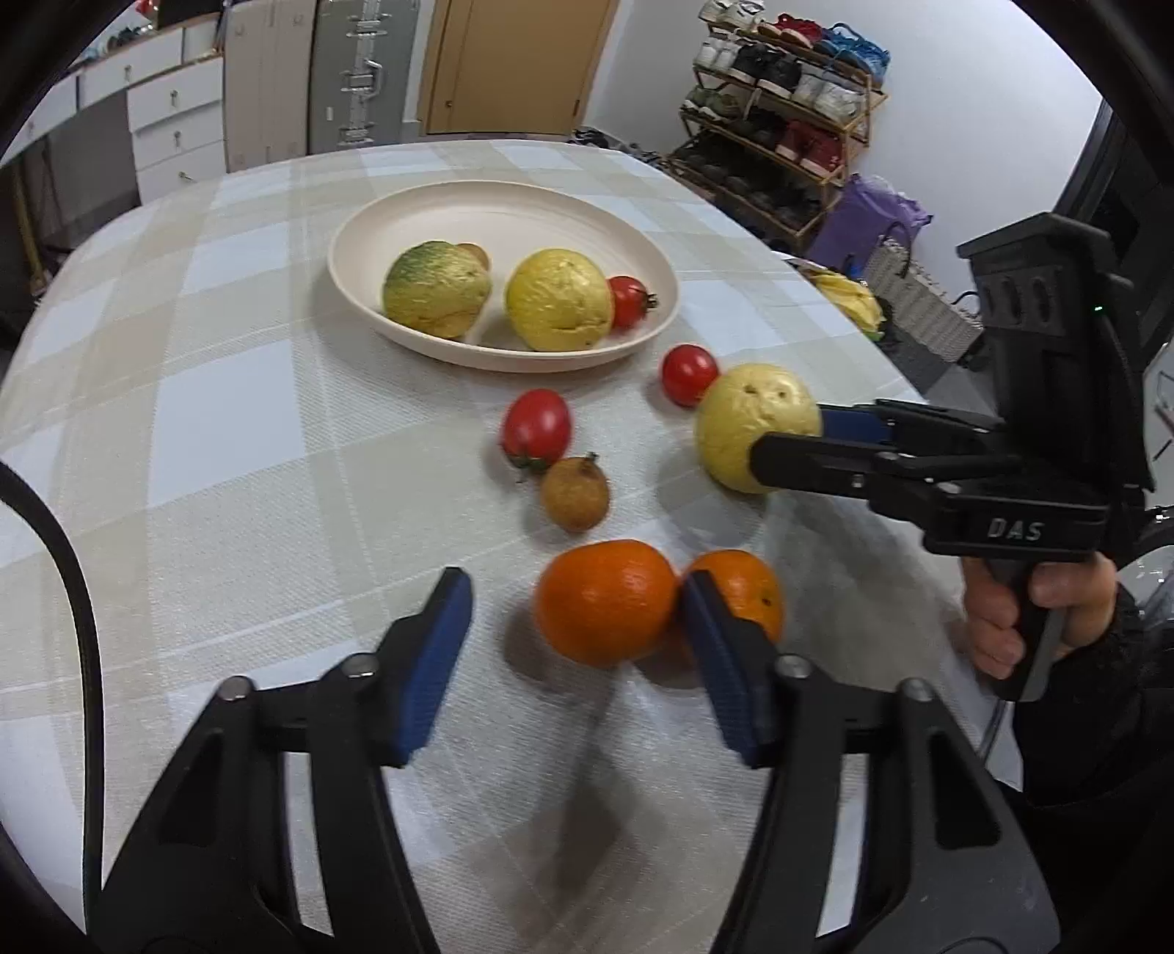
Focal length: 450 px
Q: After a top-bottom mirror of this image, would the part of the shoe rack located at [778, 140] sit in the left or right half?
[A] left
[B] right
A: [B]
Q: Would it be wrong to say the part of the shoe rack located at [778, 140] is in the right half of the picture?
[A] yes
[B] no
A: [B]
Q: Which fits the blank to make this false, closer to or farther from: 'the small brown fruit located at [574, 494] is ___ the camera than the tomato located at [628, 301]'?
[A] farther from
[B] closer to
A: [A]
